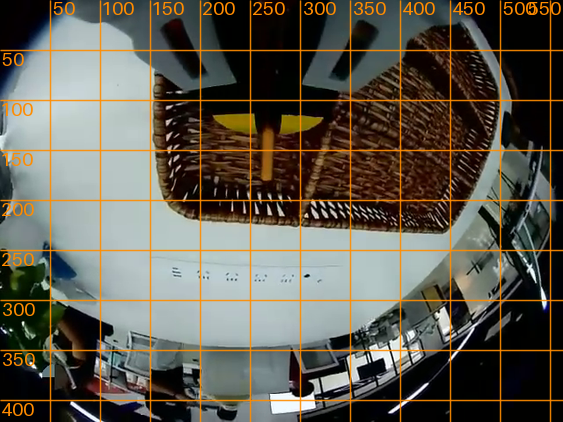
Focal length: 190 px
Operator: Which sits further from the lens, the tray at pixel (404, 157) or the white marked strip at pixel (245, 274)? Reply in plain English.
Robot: The white marked strip is further away.
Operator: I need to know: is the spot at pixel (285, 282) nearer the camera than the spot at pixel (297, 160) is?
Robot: No
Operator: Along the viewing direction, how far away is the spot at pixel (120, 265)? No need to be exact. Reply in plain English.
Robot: 23 cm.
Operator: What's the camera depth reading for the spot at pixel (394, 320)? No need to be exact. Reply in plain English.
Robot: The camera is 372 cm from the spot at pixel (394, 320).
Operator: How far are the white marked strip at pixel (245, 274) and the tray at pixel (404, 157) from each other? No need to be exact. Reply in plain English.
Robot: My estimate is 26 cm.
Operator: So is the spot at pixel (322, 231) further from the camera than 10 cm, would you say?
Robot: Yes
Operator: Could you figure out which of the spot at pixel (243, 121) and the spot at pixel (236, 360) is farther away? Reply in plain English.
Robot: The spot at pixel (236, 360), I'd say.
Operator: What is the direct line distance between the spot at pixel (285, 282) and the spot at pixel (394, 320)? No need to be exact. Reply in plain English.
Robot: approx 558 cm
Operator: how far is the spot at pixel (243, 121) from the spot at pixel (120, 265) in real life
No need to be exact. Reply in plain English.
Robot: Roughly 31 cm.
